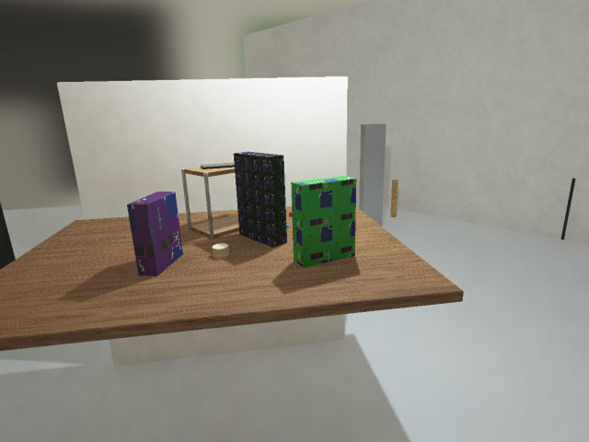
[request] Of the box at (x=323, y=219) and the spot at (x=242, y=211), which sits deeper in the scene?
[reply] It would be the spot at (x=242, y=211).
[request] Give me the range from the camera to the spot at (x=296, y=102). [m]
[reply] Its depth is about 1.69 metres.
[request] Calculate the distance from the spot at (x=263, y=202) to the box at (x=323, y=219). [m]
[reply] Roughly 0.24 metres in a straight line.
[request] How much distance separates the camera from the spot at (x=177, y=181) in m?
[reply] It's 1.71 metres away.
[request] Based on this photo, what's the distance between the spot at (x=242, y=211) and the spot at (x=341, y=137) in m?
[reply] Just about 0.74 metres.
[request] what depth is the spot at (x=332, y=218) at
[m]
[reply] I'd say 1.03 metres.
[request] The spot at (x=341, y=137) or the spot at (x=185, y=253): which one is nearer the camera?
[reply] It looks like the spot at (x=185, y=253) is nearer.
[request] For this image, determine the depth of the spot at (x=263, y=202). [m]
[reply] That's 1.17 metres.
